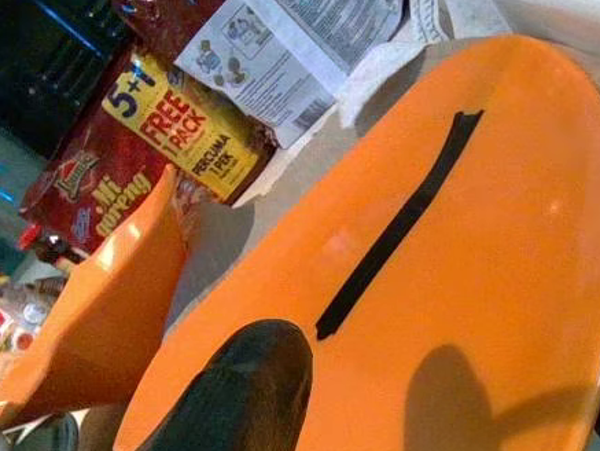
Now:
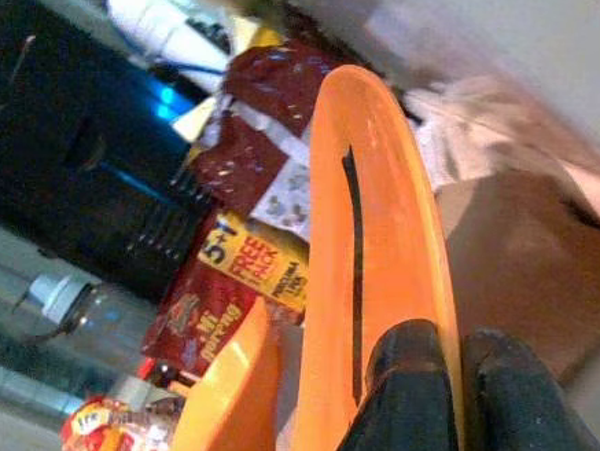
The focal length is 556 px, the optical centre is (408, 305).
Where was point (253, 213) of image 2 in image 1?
[178, 61]
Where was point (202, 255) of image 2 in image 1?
[107, 102]
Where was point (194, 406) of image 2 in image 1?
[74, 289]
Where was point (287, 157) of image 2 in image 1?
out of view
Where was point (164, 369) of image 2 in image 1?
[52, 240]
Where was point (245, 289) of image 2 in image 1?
[157, 156]
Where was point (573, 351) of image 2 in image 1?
hidden
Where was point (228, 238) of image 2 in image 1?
[143, 87]
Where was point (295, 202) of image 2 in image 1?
[234, 56]
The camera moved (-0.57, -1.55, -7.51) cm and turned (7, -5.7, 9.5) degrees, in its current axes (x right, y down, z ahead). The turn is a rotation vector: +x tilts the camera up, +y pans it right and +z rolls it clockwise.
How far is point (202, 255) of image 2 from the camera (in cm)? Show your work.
Same point in image 1: (107, 102)
Lens distortion: small
Without the rotation = (107, 102) rotated by (-7, 5.7, -9.5) degrees = (161, 227)
Disparity in x = 161 - 202 = -41 px
Pixels from centre = 161 - 408 = -247 px
Depth = (focal length * move right - pixels from centre * move ahead) / disparity = (556 * (-0.57) - (-247) * (-7.51)) / (-41) = (-316.92 - 1854.97) / (-41) = -2171.89 / (-41) = 53.0 cm
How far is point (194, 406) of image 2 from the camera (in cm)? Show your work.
Same point in image 1: (74, 289)
Lens distortion: small
Without the rotation = (74, 289) rotated by (-7, 5.7, -9.5) degrees = (150, 405)
Disparity in x = 150 - 194 = -44 px
Pixels from centre = 150 - 408 = -258 px
Depth = (focal length * move right - pixels from centre * move ahead) / disparity = (556 * (-0.57) - (-258) * (-7.51)) / (-44) = (-316.92 - 1937.58) / (-44) = -2254.5 / (-44) = 51.2 cm
